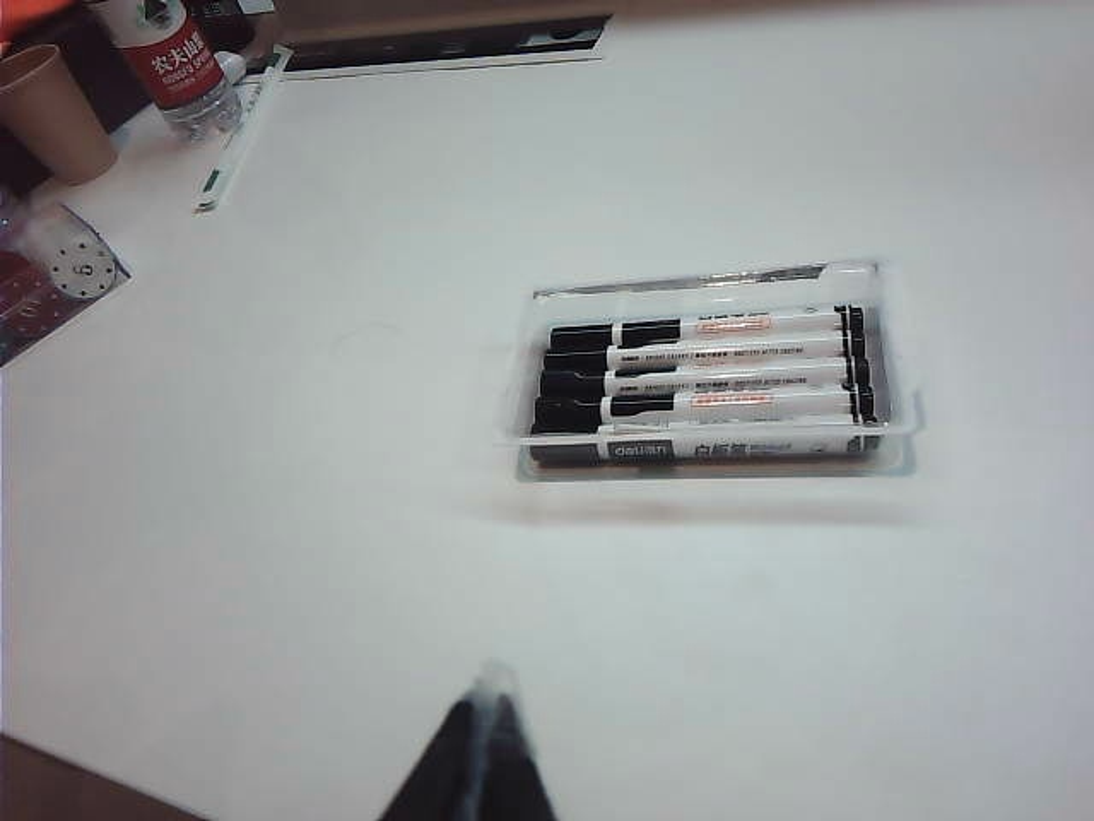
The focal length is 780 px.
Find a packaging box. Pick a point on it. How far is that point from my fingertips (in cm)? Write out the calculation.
Where the fingertips would meet: pixel (484, 710), depth ≈ 9.6 cm
Packaging box: pixel (889, 430), depth ≈ 30.5 cm
Ahead = object depth - fingertip depth = 30.5 - 9.6 = 20.9 cm
Right of the fingertips ≈ 13.9 cm
Down from the fingertips ≈ -2.9 cm
Total distance = √(ahead² + right² + down²) = √(20.9² + 13.9² + (-2.9)²) = 25.3 cm
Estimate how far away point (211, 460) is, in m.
0.408
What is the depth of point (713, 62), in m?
0.550
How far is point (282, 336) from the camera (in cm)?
46.4
